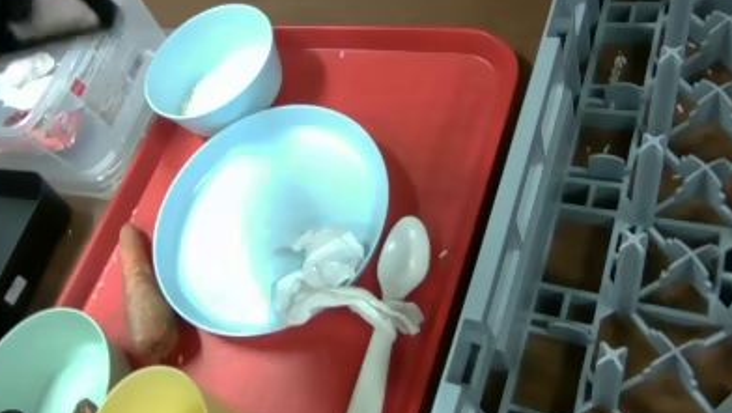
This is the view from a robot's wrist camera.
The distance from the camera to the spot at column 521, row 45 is 45.9 centimeters.
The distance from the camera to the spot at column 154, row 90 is 50.4 centimeters.
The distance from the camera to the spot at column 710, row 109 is 36.7 centimeters.
